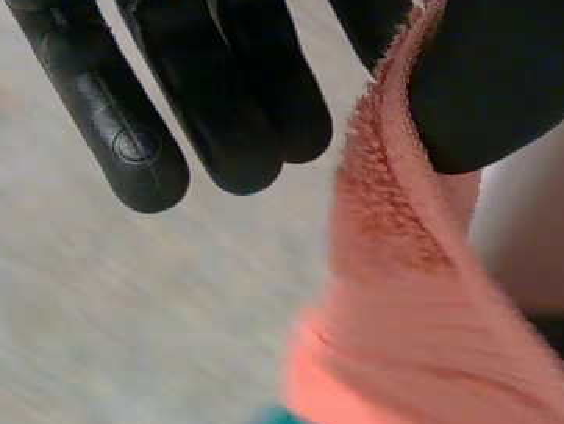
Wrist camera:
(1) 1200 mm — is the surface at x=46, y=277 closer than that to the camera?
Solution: yes
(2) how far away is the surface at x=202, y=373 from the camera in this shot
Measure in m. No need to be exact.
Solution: Depth: 0.61 m.
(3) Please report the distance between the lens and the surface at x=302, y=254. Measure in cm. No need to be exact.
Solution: Looks like 61 cm.
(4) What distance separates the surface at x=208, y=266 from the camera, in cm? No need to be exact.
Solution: The surface at x=208, y=266 sits about 60 cm away.
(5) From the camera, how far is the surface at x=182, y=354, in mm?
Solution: Close to 601 mm.
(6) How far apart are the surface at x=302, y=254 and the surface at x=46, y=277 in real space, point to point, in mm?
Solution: ~241 mm
